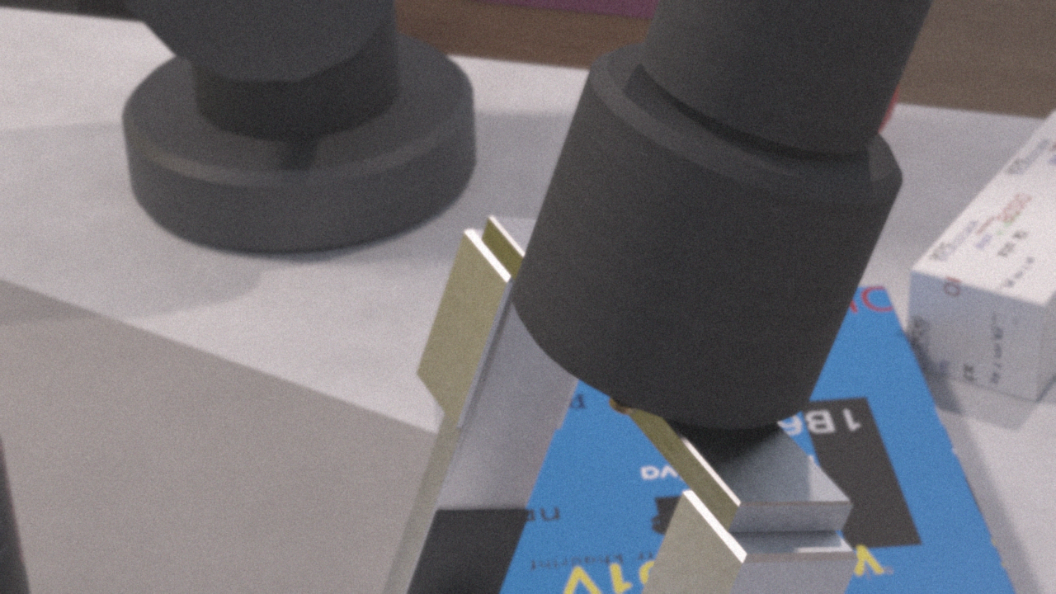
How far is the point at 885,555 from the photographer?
0.633 metres

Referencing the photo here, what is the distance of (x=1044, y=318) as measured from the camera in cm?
70.9

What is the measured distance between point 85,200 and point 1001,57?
2.111 m

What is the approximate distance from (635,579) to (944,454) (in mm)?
112

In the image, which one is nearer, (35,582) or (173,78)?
(35,582)

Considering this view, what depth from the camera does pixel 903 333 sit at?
73.4 centimetres

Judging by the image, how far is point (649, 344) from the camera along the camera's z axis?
1.157ft

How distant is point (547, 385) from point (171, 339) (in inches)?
14.65

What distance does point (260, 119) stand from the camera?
82.2cm

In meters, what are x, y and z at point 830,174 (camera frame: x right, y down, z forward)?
(0.048, -0.019, 0.348)

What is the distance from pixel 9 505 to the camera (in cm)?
53.3

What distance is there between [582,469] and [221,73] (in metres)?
0.221

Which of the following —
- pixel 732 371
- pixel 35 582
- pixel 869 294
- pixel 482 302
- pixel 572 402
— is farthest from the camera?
pixel 869 294

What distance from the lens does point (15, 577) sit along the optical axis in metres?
0.538

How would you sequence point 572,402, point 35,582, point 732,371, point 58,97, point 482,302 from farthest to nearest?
point 58,97, point 572,402, point 35,582, point 482,302, point 732,371

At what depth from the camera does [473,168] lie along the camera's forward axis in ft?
2.835

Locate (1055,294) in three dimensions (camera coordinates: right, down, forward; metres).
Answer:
(0.171, -0.001, 0.713)

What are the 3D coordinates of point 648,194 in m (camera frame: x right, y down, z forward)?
(0.019, -0.016, 0.345)

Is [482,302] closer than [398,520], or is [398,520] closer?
[482,302]

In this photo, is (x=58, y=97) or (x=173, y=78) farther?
(x=58, y=97)

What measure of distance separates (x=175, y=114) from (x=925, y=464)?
1.100 ft

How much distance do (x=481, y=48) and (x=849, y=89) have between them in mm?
2553

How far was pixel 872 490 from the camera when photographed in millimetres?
659
